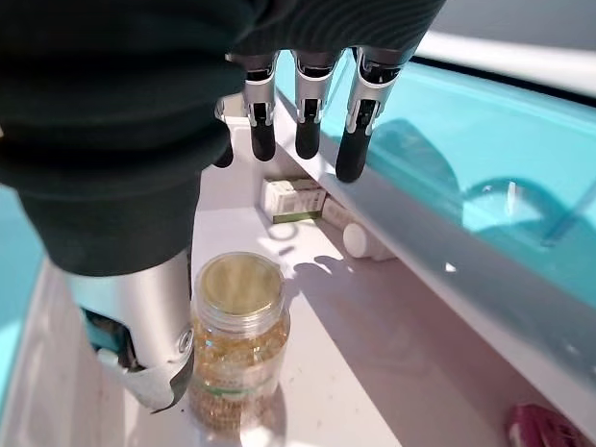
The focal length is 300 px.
- Give me the depth of point (274, 409).
- 190 mm
- Point (274, 409) is how far from point (267, 335)?
- 86 mm
- Is point (265, 360) out past 60 mm from the camera? (yes/no)
- Yes
- Find the distance between point (71, 83) and point (563, 439).
- 277 mm
- camera to point (267, 335) distance pls
- 138 mm
- Of point (71, 83) and point (563, 439), is the latter farther from the camera? (yes/no)
- Yes
- Point (108, 84) to point (265, 360), how far?
- 132 mm
